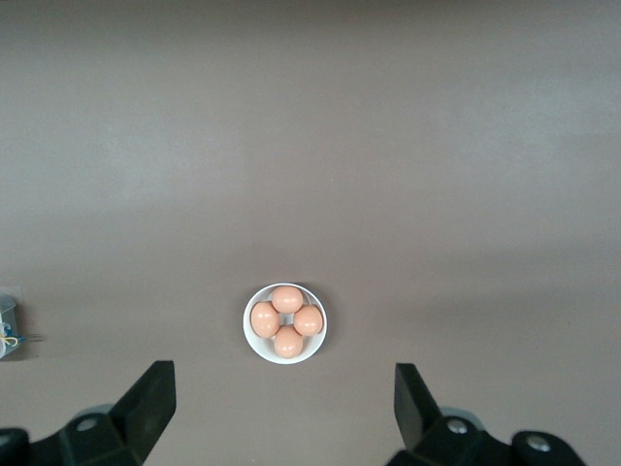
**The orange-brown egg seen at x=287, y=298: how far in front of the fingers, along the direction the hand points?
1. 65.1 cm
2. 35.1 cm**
2

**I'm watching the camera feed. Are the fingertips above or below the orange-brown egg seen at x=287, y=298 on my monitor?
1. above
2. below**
2

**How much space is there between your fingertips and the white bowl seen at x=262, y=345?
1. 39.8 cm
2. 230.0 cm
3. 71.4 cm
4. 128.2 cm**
1

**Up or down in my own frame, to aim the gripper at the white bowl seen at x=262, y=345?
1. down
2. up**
1

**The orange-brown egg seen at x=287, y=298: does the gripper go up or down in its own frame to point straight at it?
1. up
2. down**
2

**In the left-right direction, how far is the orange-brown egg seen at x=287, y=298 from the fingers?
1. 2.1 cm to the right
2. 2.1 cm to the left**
2

